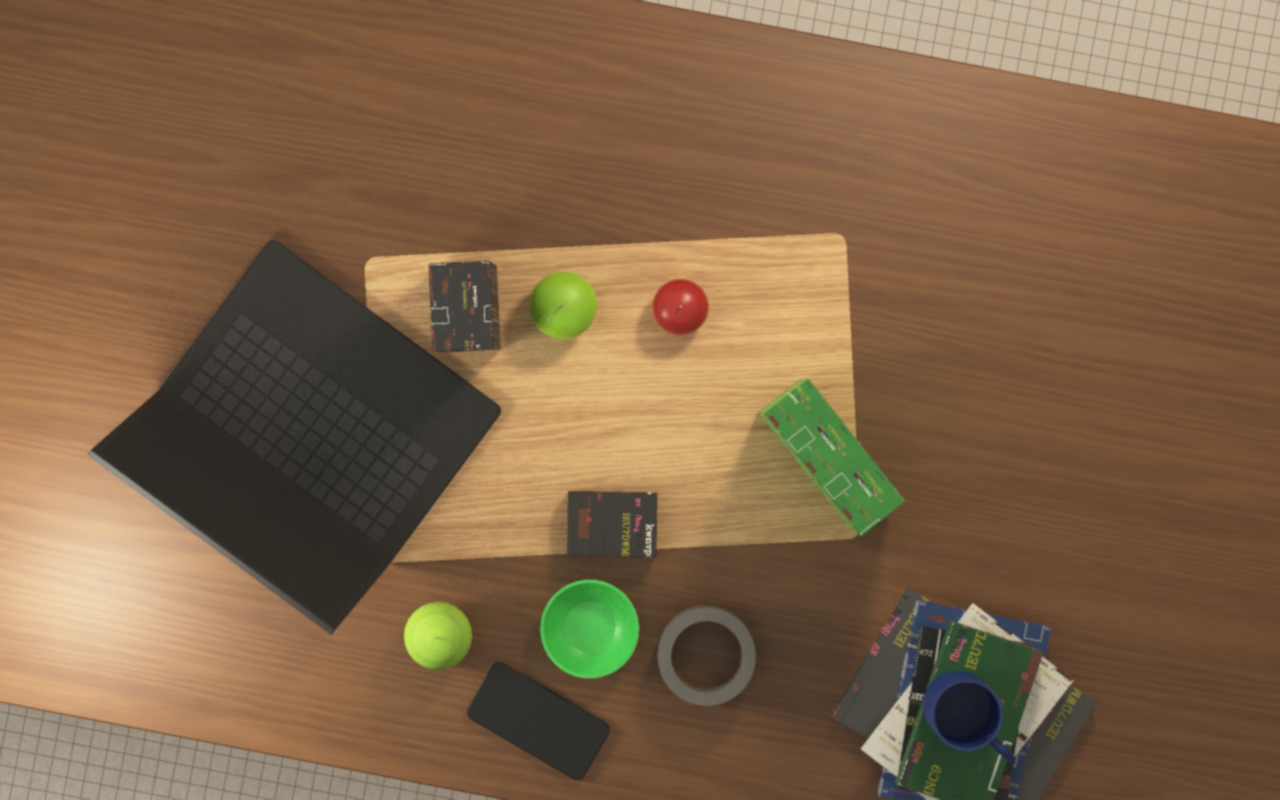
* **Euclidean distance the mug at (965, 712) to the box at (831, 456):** 0.32 meters
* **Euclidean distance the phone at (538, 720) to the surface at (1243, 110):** 1.34 meters
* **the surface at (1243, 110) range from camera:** 4.49 meters
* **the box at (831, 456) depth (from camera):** 3.59 meters
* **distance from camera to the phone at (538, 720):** 3.78 meters
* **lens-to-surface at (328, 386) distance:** 3.77 meters
